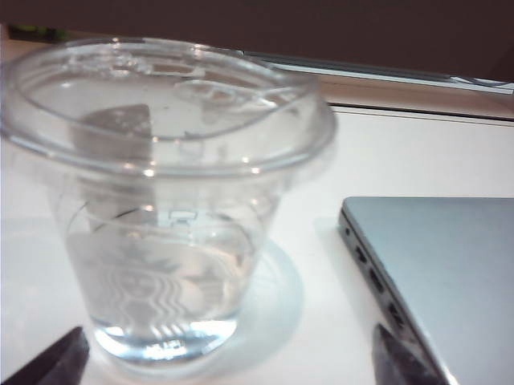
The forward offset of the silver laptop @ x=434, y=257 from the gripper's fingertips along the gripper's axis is 9 centimeters.
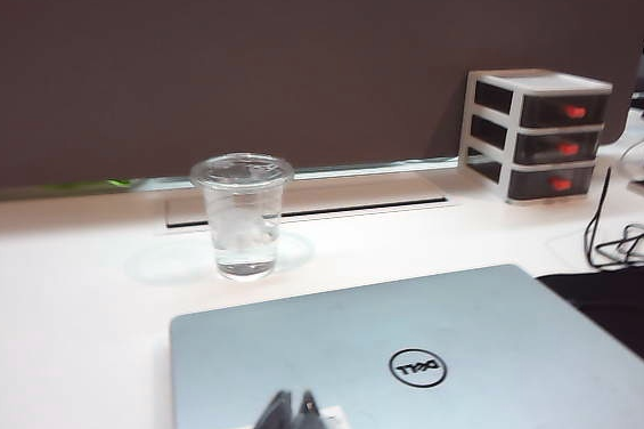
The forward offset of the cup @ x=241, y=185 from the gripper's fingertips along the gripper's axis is 34 centimeters.
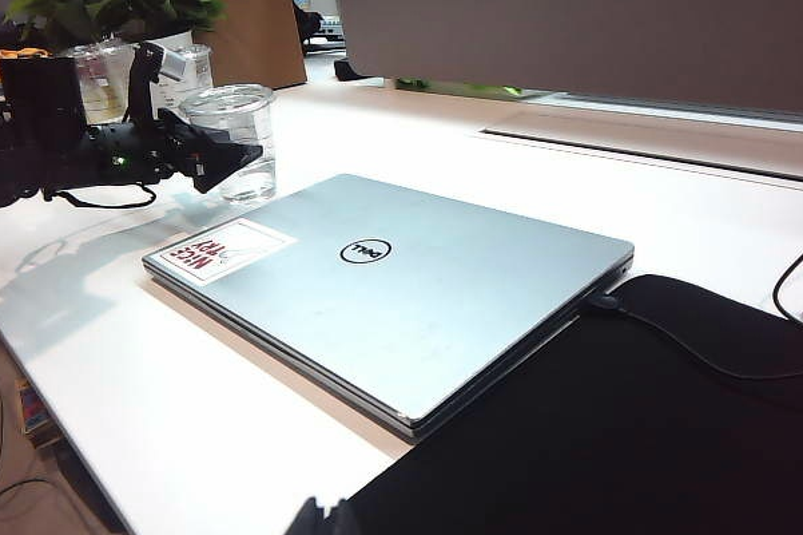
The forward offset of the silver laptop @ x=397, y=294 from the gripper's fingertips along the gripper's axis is 28 centimeters.
